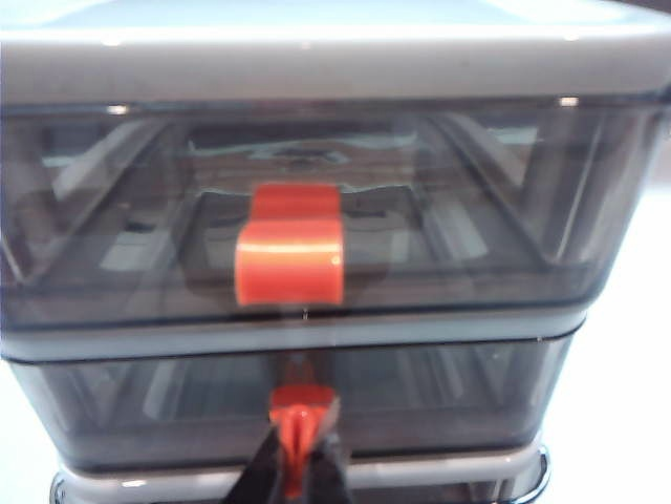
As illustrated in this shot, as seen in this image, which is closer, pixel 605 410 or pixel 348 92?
pixel 348 92

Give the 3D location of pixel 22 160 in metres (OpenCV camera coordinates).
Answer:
(-0.048, -0.014, 0.072)

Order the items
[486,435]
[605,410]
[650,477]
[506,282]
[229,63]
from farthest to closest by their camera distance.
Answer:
1. [605,410]
2. [650,477]
3. [486,435]
4. [506,282]
5. [229,63]

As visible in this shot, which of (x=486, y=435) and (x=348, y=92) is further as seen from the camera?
(x=486, y=435)

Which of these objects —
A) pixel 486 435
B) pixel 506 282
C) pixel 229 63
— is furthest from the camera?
pixel 486 435

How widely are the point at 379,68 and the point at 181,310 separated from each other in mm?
54

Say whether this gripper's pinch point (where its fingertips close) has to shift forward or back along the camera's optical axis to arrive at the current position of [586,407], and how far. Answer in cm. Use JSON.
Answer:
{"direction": "forward", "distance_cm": 11.5}

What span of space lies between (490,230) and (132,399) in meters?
0.08

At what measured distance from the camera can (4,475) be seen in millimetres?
182

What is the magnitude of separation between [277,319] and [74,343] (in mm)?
37

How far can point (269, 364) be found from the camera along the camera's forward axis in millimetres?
96

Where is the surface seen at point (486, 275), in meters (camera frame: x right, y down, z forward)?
(0.027, 0.004, 0.090)

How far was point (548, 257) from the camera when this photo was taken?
90mm

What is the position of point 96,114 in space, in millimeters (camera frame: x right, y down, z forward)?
(-36, -20, 69)

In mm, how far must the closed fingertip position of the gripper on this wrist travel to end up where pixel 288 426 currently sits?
5

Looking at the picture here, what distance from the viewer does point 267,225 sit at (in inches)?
3.06

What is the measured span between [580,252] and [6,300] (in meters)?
0.10

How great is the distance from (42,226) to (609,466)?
206mm

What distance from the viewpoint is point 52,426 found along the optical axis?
0.10 meters

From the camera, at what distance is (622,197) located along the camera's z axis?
0.279ft

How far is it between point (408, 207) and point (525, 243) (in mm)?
24

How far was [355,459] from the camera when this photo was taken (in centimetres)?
11.4

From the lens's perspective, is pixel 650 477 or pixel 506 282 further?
pixel 650 477

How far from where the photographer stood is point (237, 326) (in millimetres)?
90

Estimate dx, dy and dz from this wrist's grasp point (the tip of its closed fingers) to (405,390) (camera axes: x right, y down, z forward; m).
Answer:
(0.022, -0.008, 0.009)

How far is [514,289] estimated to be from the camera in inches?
3.63

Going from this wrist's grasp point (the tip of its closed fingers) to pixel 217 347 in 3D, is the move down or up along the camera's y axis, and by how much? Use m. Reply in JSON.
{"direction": "up", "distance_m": 0.020}
